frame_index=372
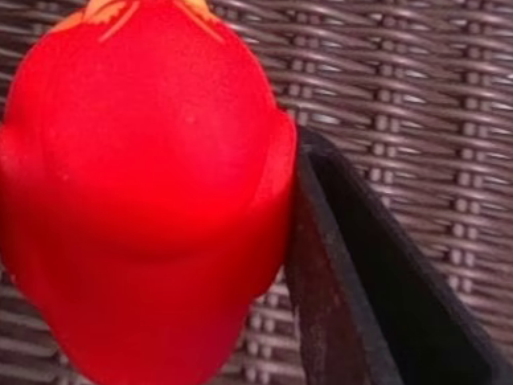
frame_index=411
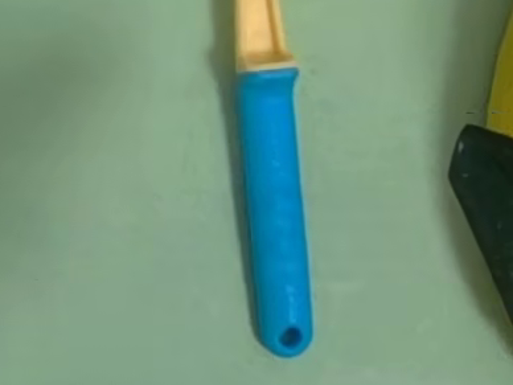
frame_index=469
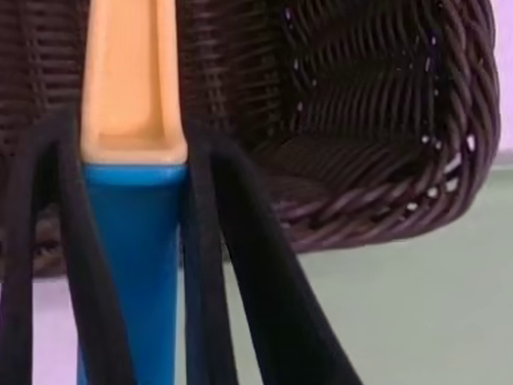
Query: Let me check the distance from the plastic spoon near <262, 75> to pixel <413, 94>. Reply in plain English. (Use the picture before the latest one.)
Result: The real-world distance between the plastic spoon near <262, 75> and pixel <413, 94> is approximately 1.9in.
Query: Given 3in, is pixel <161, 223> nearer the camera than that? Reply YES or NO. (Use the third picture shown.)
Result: NO
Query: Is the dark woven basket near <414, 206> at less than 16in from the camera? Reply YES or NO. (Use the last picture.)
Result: YES
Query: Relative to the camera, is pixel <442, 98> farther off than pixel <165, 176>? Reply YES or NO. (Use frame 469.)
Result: YES
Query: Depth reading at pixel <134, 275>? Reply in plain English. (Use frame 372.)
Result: From where the picture was taken, pixel <134, 275> is about 4.0in away.
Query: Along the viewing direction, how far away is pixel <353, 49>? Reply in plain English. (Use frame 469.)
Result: The camera sees pixel <353, 49> at a depth of 12.0in.
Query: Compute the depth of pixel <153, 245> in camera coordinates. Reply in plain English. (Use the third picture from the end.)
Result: Seen from the camera, pixel <153, 245> lies at a depth of 3.9in.
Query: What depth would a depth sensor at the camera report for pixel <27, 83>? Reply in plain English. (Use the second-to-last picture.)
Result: Judging by eye, pixel <27, 83> is 8.8in from the camera.
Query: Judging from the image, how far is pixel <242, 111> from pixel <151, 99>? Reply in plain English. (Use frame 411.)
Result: The distance from pixel <242, 111> to pixel <151, 99> is 1.0in.
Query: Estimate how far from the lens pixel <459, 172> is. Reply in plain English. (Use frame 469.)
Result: The image puts pixel <459, 172> at a depth of 10.2in.
